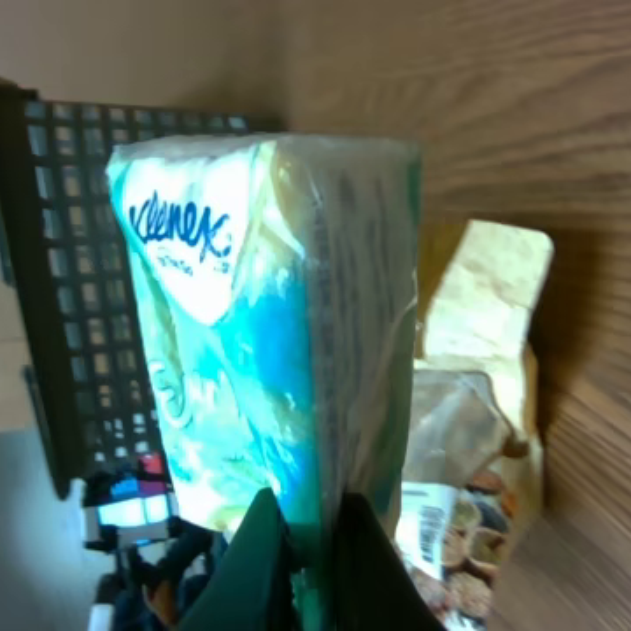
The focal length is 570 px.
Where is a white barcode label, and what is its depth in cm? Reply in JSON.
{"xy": [428, 498], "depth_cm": 25.8}
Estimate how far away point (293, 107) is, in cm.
55.9
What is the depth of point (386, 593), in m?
0.063
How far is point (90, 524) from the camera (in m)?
2.559
